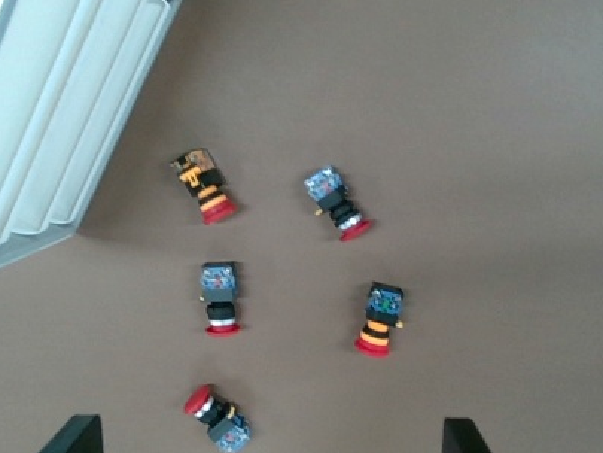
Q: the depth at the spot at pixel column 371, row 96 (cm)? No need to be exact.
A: 61 cm
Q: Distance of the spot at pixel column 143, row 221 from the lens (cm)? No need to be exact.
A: 64 cm
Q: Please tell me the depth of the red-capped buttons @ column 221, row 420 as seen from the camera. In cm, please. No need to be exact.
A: 65 cm
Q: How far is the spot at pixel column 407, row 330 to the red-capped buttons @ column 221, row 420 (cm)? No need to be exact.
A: 23 cm
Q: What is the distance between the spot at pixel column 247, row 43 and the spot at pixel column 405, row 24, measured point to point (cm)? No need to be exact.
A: 16 cm
